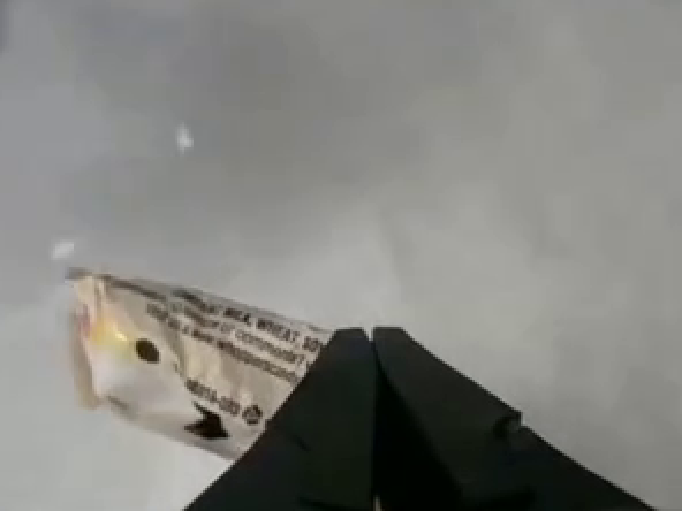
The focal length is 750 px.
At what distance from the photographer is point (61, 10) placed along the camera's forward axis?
271mm

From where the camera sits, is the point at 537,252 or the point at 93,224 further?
the point at 93,224

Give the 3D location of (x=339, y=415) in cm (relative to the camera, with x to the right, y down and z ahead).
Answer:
(0.0, 1.6, 7.7)

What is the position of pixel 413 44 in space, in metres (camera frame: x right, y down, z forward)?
(0.023, -0.067, 0.237)

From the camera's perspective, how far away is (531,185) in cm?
21.8

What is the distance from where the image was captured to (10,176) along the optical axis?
25.8 centimetres

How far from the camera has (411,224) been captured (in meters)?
0.22

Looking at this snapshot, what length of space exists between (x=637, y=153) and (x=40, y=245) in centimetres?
19.0

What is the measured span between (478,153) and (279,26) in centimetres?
8.1

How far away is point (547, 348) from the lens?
0.21m

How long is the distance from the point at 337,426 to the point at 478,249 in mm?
149

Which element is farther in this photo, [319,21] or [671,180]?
[319,21]

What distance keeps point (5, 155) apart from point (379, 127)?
13.5 cm

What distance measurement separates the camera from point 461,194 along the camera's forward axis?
0.727 feet

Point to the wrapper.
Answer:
(291, 371)

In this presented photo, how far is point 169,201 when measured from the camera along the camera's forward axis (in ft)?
0.79

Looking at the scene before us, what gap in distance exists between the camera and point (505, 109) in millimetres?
225

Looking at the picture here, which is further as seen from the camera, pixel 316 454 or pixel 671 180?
pixel 671 180
